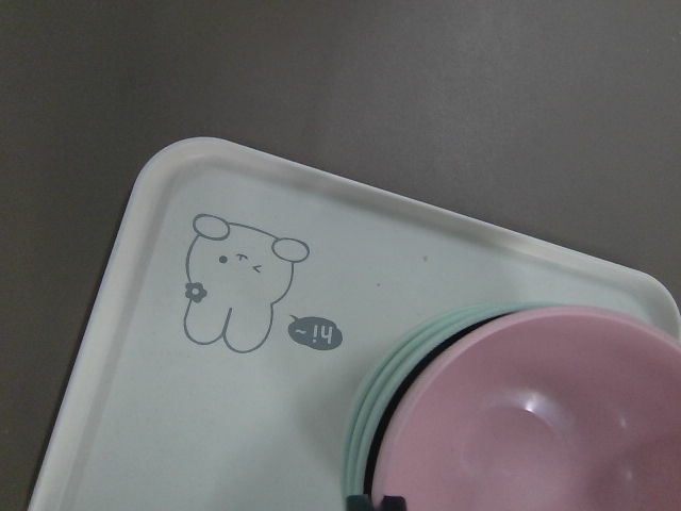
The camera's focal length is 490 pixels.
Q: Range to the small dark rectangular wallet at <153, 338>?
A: I don't see the small dark rectangular wallet anywhere in the frame.
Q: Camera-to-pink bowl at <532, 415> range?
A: The pink bowl at <532, 415> has a depth from the camera of 21.7 cm.
